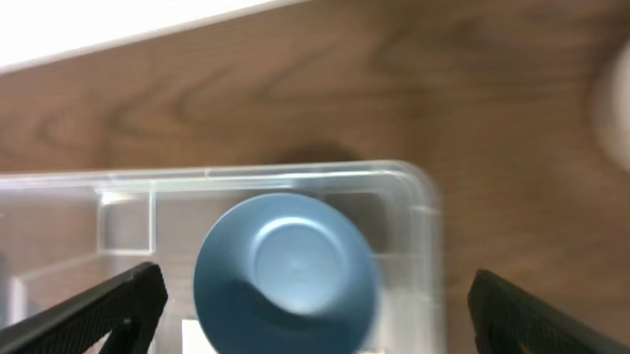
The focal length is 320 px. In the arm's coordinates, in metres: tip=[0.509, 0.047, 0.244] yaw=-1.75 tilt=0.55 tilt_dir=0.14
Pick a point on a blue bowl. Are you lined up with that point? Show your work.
Blue bowl: at (285, 278)
Where the gripper would land: (354, 231)
Error right in the picture ≈ -0.072 m
Error up in the picture ≈ -0.052 m
Picture right, in the arm's axes = (cos(yaw), sin(yaw)) = (cos(-1.75), sin(-1.75)) = (-0.178, -0.984)
Picture up, in the arm's axes = (-sin(yaw), cos(yaw)) = (0.984, -0.178)
Move = error right × picture right + error up × picture up = -0.072 × (-0.178, -0.984) + (-0.052) × (0.984, -0.178) = (-0.038, 0.080) m
New position = tip + move = (0.509, 0.047) + (-0.038, 0.080) = (0.471, 0.127) m
Distance to move = √((-0.038)² + 0.080²) = 0.089 m
Lined up (within 0.02 m)? 0.089 ≥ 0.02, so no
